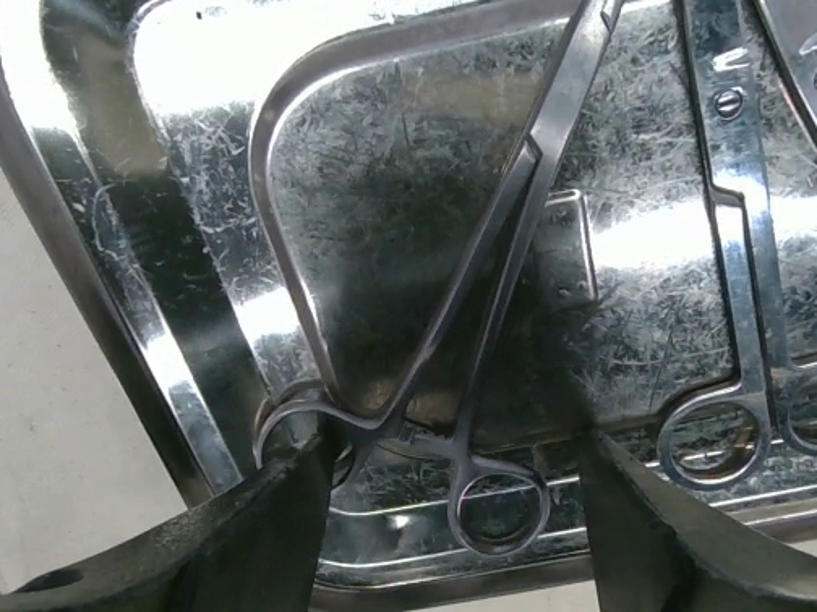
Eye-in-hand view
(1) Project the fingertip-to-small shiny rectangular steel tray at (169,94) vector onto the approach axis: how long is it (cm)? A rough figure will do. Write numbers in words.
Solution: Three centimetres.
(2) What side-to-side motion aligns the claw with the small shiny rectangular steel tray at (169,94) (cm)? A rough figure will do. Write numbers in words.
Solution: Five centimetres left.
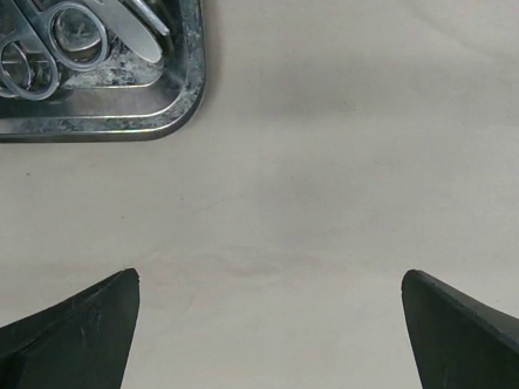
(3) Project the fingertip-to-tray at (130,100) vector onto the approach axis: how long is it (cm)? A rough figure will do. Write numbers in words.
Solution: Ten centimetres.
(4) What side-to-side motion aligns the claw with the tray at (130,100) (cm)? A rough figure will do. Write numbers in words.
Solution: Seven centimetres left.
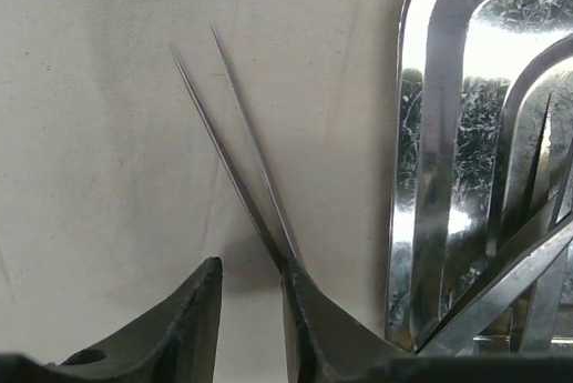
(5) Project the fingertip-to-small shiny rectangular steel tray at (514,11) vector onto the approach axis: how long is it (cm)? A rough figure will do. Write numbers in words.
Solution: Four centimetres.
(6) What side-to-side motion aligns the claw with the small shiny rectangular steel tray at (514,11) (cm)? A rough figure will do. Write numbers in words.
Solution: Eight centimetres right.
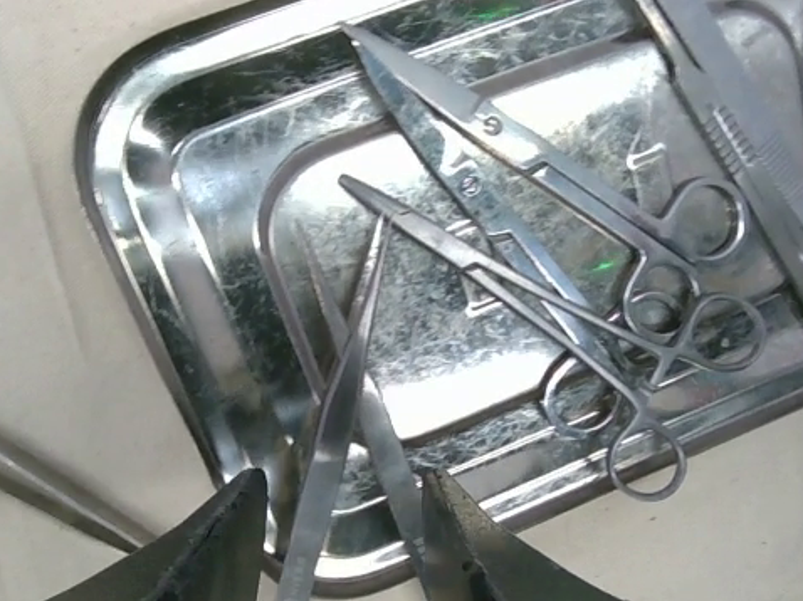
(7) Project the fingertip-to-small shiny rectangular steel tray at (224,128) vector onto the approach axis: how long is it (cm)? A rough figure will do. Write numbers in words.
Solution: Eight centimetres.
(8) What side-to-side motion aligns the claw with the small shiny rectangular steel tray at (224,128) (cm)? A rough figure will do. Write numbers in words.
Solution: Three centimetres left.
